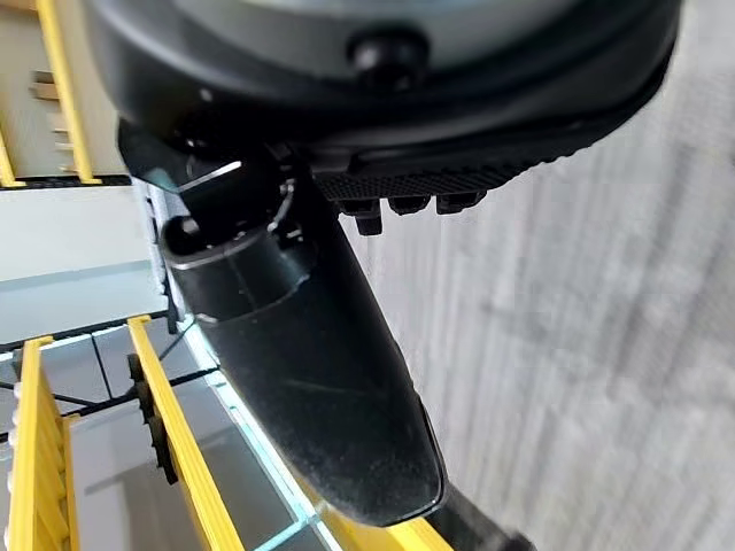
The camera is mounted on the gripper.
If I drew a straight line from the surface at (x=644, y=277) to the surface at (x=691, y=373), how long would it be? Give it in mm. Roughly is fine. 153 mm
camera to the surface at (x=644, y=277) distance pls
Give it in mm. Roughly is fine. 524 mm
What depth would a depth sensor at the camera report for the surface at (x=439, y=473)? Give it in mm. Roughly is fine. 97 mm
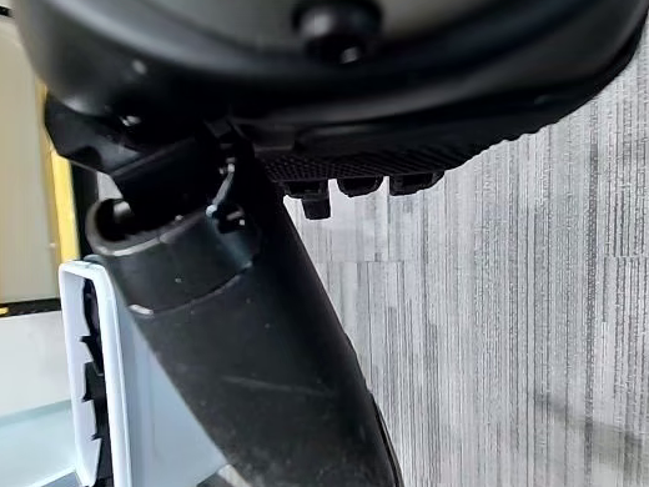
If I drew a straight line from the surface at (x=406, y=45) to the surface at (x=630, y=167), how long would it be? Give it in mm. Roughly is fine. 616 mm
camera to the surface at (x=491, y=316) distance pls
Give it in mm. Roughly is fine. 647 mm
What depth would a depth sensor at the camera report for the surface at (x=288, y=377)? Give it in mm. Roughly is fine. 71 mm
